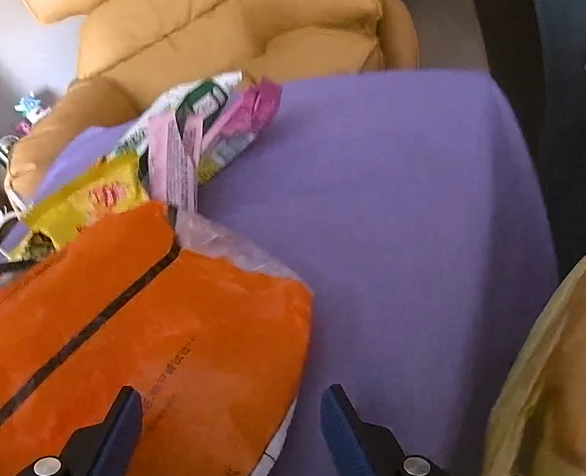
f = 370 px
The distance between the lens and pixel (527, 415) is 10.9 centimetres.
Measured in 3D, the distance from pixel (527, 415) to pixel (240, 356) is 11.2 centimetres.
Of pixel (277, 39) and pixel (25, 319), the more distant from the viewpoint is pixel (277, 39).
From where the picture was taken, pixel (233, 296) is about 13.7 centimetres away.
